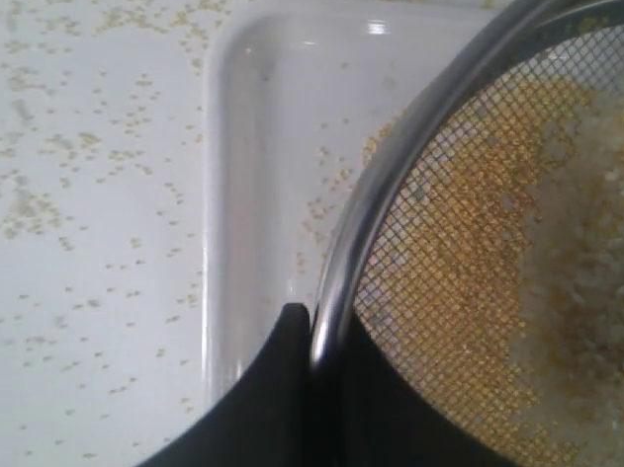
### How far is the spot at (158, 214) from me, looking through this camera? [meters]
0.178 m

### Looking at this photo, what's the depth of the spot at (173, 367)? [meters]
0.185 m

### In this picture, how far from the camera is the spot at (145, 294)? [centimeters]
18.0 cm

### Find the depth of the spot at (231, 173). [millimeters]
176 mm

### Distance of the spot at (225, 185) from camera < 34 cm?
yes

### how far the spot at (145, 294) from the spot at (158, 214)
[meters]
0.030 m

